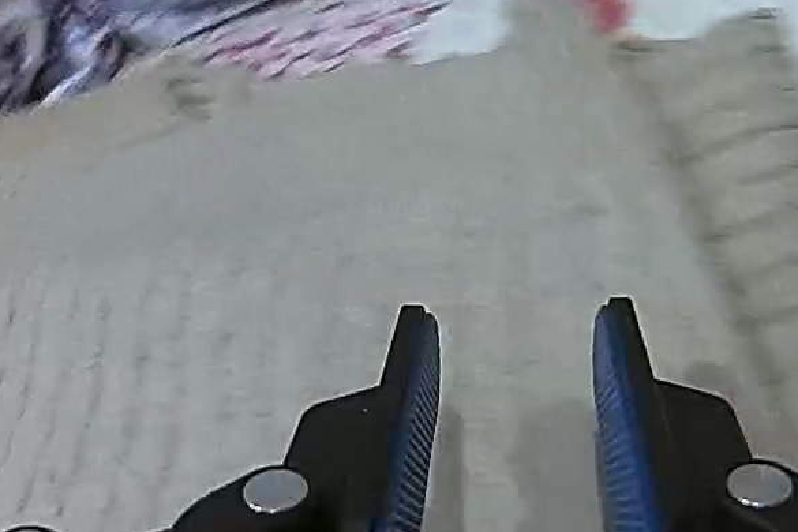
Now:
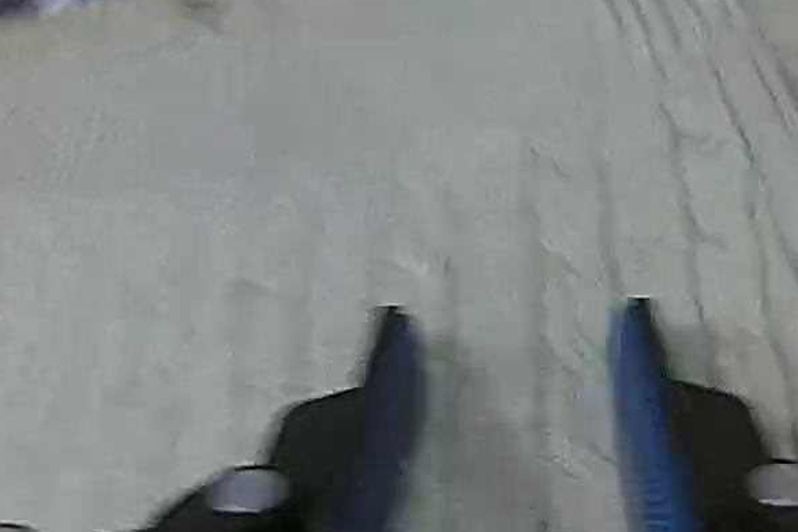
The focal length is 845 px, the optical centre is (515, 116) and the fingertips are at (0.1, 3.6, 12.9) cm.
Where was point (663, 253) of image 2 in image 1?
[575, 299]
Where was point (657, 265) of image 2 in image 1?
[571, 309]
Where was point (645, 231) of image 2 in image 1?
[556, 280]
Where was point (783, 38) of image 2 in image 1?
[669, 114]
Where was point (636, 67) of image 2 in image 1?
[552, 141]
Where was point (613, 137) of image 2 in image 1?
[535, 200]
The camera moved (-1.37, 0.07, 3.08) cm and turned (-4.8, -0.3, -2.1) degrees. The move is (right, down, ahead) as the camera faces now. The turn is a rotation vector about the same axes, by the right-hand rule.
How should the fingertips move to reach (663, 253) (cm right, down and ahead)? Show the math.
Same point in image 1: (575, 299)
Lens distortion: small
Without the rotation = (575, 299) rotated by (4.8, 0.3, 2.1) degrees = (573, 228)
Parallax in x = 573 - 663 = -90 px
Pixels from centre = 573 - 515 = 58 px
Depth = (focal length · move right - pixels from centre · move ahead) / parallax = (845 · (-1.37) - 58 · 3.08) / (-90) = (-1157.65 - 178.64) / (-90) = -1336.29 / (-90) = 14.8 cm
Right of the camera = (x - centre x) · depth / focal length = (663 - 515) · 14.8 / 845 = 2.6 cm
Down from the camera = (y - centre y) · depth / focal length = (253 - 116) · 14.8 / 845 = 2.4 cm
From the fingertips = (right, down, depth) - fingertips = (2.6, 2.4, 14.8) - (0.1, 3.6, 12.9) = (2.5, -1.2, 1.9) cm
Between the fingers? no
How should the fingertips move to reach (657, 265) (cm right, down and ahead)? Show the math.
Same point in image 1: (571, 309)
Lens distortion: small
Without the rotation = (571, 309) rotated by (4.8, 0.3, 2.1) degrees = (569, 238)
Parallax in x = 569 - 657 = -88 px
Pixels from centre = 569 - 515 = 54 px
Depth = (focal length · move right - pixels from centre · move ahead) / parallax = (845 · (-1.37) - 54 · 3.08) / (-88) = (-1157.65 - 166.32) / (-88) = -1323.97 / (-88) = 15.0 cm
Right of the camera = (x - centre x) · depth / focal length = (657 - 515) · 15.0 / 845 = 2.5 cm
Down from the camera = (y - centre y) · depth / focal length = (265 - 116) · 15.0 / 845 = 2.6 cm
From the fingertips = (right, down, depth) - fingertips = (2.5, 2.6, 15.0) - (0.1, 3.6, 12.9) = (2.4, -1.0, 2.1) cm
Between the fingers? no
